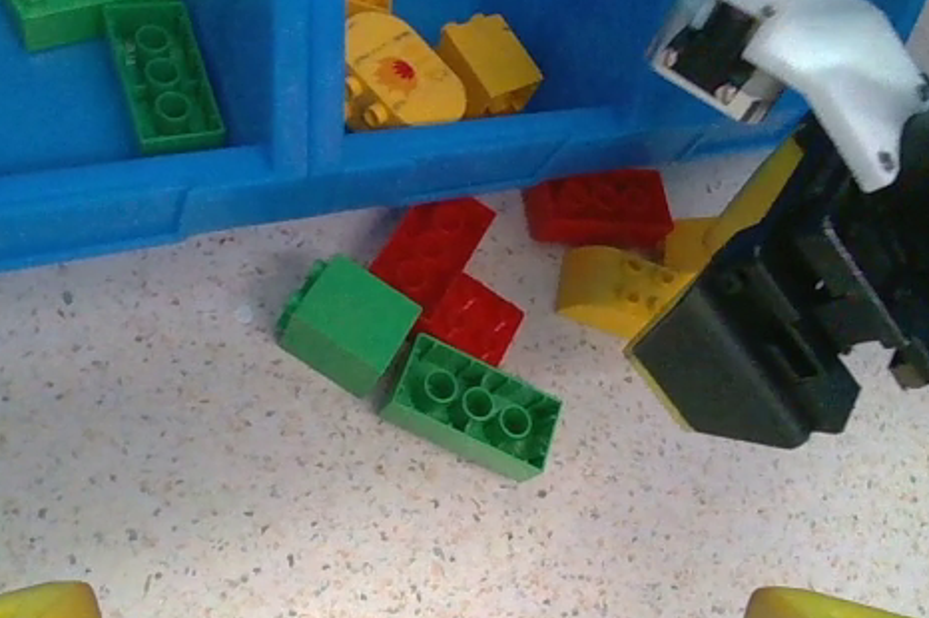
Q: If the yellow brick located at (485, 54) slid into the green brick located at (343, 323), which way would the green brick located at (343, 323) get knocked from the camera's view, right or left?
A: left
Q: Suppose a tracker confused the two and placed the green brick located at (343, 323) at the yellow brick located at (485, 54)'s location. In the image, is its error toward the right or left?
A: right
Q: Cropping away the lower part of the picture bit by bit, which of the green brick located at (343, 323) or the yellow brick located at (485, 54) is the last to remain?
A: the yellow brick
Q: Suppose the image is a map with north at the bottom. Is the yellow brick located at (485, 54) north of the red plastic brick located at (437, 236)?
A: no
